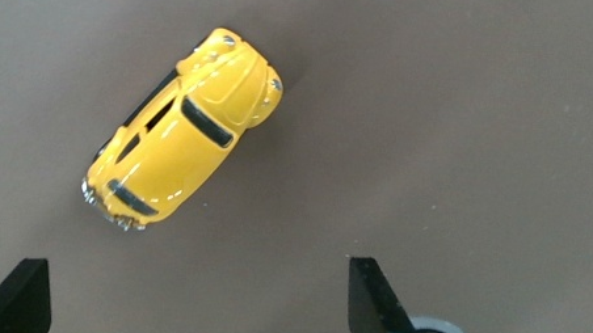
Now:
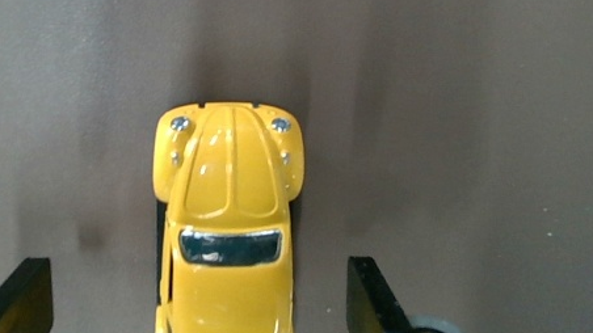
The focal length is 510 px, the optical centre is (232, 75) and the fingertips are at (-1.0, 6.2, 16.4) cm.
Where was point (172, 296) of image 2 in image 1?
[152, 125]
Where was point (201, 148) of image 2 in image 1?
[229, 63]
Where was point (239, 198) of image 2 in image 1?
[227, 104]
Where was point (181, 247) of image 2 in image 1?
[180, 104]
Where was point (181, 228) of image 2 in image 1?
[187, 94]
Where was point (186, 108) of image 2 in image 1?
[236, 36]
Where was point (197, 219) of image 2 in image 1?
[200, 97]
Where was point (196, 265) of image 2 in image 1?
[182, 119]
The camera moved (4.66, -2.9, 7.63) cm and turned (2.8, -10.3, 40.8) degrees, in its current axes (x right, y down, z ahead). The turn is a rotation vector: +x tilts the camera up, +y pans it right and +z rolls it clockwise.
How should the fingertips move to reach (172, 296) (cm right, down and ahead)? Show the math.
Match in image 1: (152, 125)
Lens distortion: small
With the camera's turn undone = (152, 125) rotated by (-2.8, 10.3, -40.8) degrees = (297, 157)
Shift in y = 157 − 296 = -139 px
Pixels from centre = 157 − 75 = 82 px
Depth = (focal length × move down − pixels from centre × move ahead) / shift = (510 × (-2.9) − 82 × 7.63) / (-139) = (-1479 − 625.66) / (-139) = -2104.66 / (-139) = 15.1 cm
Right of the camera = (x − centre x) × depth / focal length = (172 − 232) × 15.1 / 510 = -1.8 cm
Down from the camera = (y − centre y) × depth / focal length = (296 − 75) × 15.1 / 510 = 6.5 cm
Offset = (right, down, depth) − fingertips = (-1.8, 6.5, 15.1) − (-1.0, 6.2, 16.4) = (-0.8, 0.3, -1.3) cm
If I closed now, would that point be between the fingertips? yes
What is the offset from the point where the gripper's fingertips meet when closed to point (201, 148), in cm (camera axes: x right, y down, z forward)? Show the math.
Match in image 1: (229, 63)
Lens distortion: small
With the camera's turn undone = (229, 63) rotated by (-2.8, 10.3, -40.8) degrees = (315, 59)
Shift in x = 315 − 201 = 114 px
Pixels from centre = 315 − 232 = 83 px
Depth = (focal length × move right − pixels from centre × move ahead) / shift = (510 × 4.66 − 83 × 7.63) / 114 = (2376.6 − 633.29) / 114 = 1743.31 / 114 = 15.3 cm
Right of the camera = (x − centre x) × depth / focal length = (201 − 232) × 15.3 / 510 = -0.9 cm
Down from the camera = (y − centre y) × depth / focal length = (148 − 75) × 15.3 / 510 = 2.2 cm
Offset = (right, down, depth) − fingertips = (-0.9, 2.2, 15.3) − (-1.0, 6.2, 16.4) = (0.1, -4.0, -1.1) cm
If I closed now, would that point be between the fingertips? no
